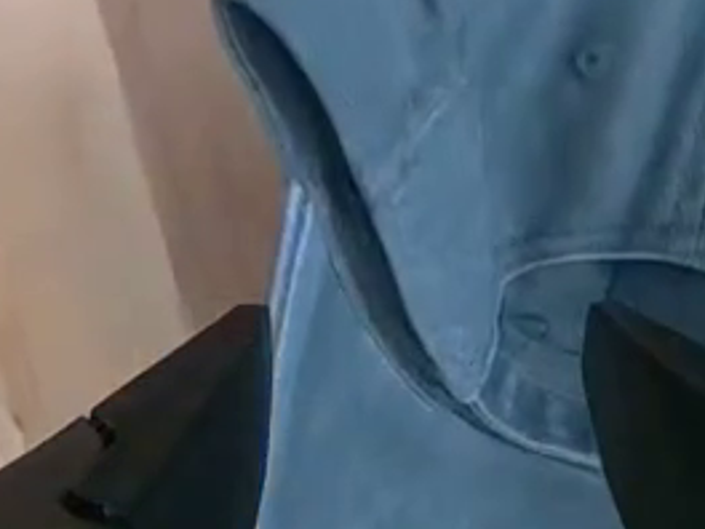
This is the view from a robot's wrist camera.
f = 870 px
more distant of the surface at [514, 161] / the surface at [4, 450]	The surface at [4, 450]
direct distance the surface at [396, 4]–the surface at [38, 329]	14 centimeters
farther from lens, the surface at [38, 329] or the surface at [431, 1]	The surface at [38, 329]
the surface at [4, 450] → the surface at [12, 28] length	12 centimeters
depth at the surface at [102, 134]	22 centimeters
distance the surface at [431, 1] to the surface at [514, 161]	6 centimeters
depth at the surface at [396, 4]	15 centimeters
